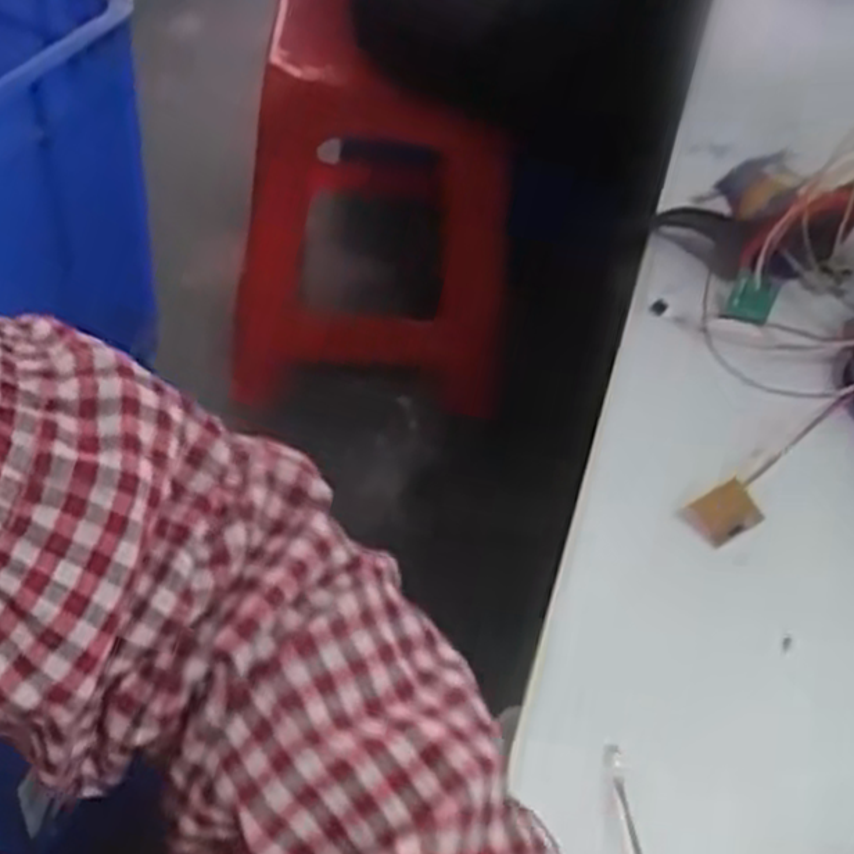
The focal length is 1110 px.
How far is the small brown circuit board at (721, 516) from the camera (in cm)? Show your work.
Edges: (687, 524), (747, 487)
Actual span: about 3.0 cm
Apparent span = sqrt((747 - 687)^2 + (524 - 487)^2) = 70 px
Distance = focal length * actual span / apparent span = 1110 * 3.0 / 70 = 47.6 cm
